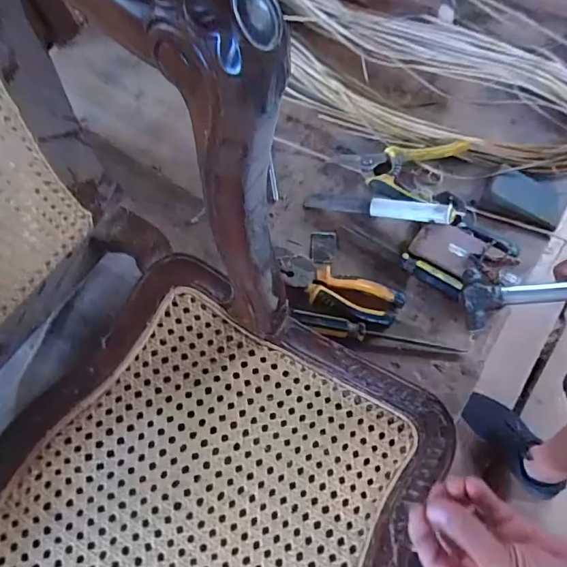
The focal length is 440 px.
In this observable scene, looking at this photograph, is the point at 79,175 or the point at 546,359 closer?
the point at 79,175

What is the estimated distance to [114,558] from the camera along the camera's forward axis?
0.404 m

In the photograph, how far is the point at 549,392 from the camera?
1.112 m

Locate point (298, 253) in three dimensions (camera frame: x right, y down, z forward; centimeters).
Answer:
(2.0, -3.9, 56.6)

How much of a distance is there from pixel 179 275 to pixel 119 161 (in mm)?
246

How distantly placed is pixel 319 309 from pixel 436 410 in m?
0.166

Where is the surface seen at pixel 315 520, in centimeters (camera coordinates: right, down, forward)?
(3.0, 22.2, 41.6)

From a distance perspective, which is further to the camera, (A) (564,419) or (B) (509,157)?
(A) (564,419)

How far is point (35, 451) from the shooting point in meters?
0.437

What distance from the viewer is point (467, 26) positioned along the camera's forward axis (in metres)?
0.668

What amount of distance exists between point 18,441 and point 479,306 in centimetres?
46.4

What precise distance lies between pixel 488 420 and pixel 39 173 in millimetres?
1015

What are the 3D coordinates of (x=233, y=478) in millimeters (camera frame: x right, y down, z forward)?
(-48, 188, 430)

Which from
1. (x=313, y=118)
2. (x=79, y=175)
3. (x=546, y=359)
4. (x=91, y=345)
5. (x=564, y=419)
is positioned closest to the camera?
(x=79, y=175)

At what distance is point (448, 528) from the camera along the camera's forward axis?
1.125 ft

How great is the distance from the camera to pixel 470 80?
2.155 ft

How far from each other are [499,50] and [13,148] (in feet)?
2.123

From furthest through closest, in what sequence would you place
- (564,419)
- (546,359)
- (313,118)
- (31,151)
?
(546,359) → (564,419) → (313,118) → (31,151)

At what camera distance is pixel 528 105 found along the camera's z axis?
631 mm

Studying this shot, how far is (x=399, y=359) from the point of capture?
1.669 feet

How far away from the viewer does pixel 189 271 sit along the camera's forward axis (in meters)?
0.501

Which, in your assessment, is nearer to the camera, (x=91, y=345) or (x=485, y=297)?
(x=485, y=297)

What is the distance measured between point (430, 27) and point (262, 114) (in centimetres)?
56.1
